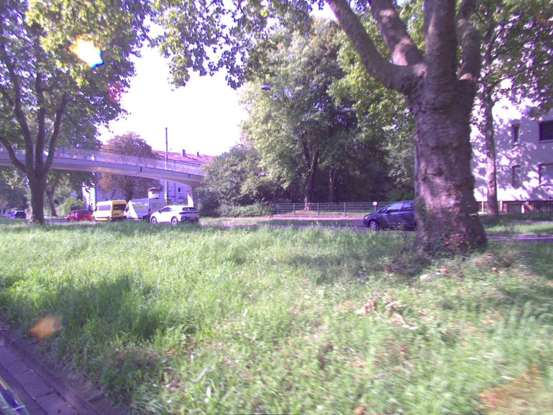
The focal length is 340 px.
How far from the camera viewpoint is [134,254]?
7.08 metres

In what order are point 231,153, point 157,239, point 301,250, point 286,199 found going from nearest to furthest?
point 301,250, point 157,239, point 231,153, point 286,199

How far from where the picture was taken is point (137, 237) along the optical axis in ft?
33.8

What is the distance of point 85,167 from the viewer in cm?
3087

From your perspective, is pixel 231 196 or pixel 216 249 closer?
pixel 216 249

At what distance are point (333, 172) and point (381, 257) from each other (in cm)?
2544

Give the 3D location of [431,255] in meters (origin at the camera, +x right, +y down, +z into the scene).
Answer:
(2.17, 0.66, 4.94)

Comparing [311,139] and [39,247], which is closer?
[39,247]

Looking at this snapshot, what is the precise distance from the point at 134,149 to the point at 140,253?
49.3 meters

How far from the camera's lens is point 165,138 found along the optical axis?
4326 centimetres

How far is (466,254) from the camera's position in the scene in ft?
15.5

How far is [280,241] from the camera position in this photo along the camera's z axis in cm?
744

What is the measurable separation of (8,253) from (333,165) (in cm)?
2861

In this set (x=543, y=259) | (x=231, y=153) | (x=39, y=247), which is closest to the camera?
(x=543, y=259)

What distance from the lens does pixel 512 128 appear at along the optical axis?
2484 cm

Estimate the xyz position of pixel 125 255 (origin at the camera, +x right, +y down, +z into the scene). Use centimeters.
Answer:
(-345, 106, 777)

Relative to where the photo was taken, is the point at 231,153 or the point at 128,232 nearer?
the point at 128,232

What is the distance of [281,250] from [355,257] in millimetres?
1797

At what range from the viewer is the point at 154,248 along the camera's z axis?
828 centimetres

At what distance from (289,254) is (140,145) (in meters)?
53.9

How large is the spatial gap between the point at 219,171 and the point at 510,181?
86.4ft

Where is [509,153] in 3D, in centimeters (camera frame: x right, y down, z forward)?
(1628, -371, 2473)

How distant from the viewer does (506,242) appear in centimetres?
471
